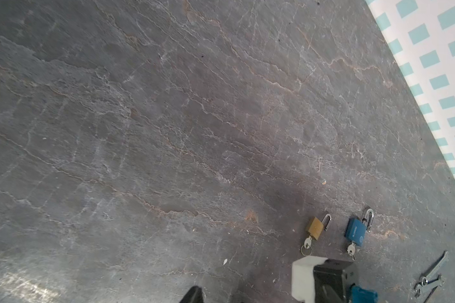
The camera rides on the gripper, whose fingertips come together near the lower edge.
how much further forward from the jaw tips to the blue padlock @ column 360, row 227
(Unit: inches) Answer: 9.0 in
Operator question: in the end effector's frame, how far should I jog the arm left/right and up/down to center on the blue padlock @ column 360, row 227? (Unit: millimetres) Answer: right 177 mm and down 147 mm
